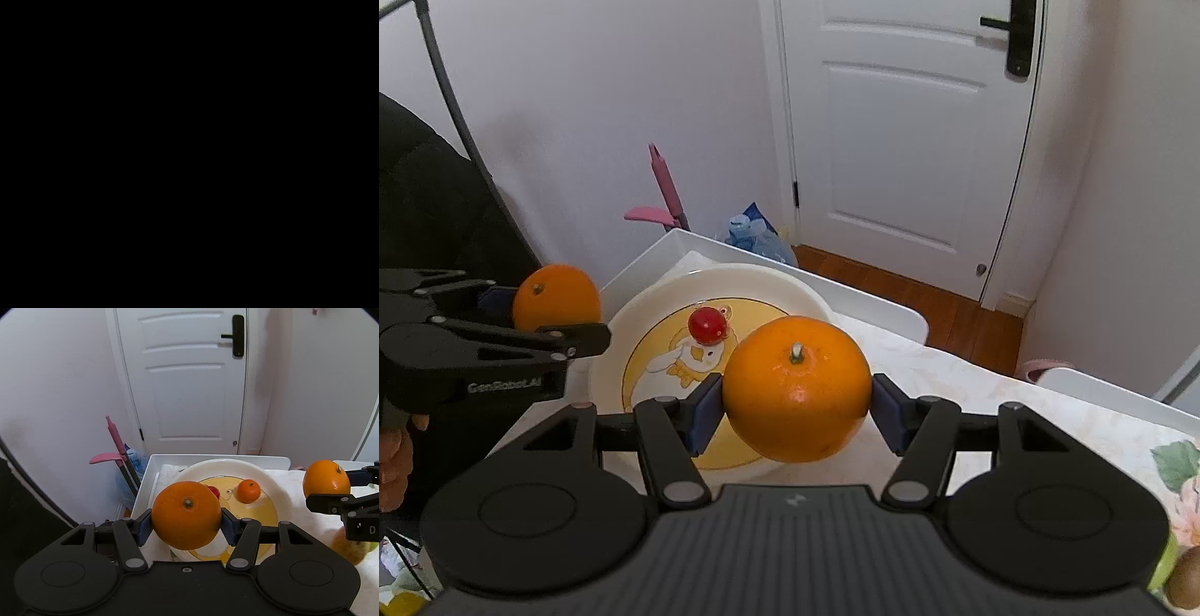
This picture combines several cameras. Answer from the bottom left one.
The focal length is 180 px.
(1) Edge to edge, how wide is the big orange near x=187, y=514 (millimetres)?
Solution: 51 mm.
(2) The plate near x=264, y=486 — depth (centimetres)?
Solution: 28 cm.
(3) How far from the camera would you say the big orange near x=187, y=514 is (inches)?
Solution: 5 in.
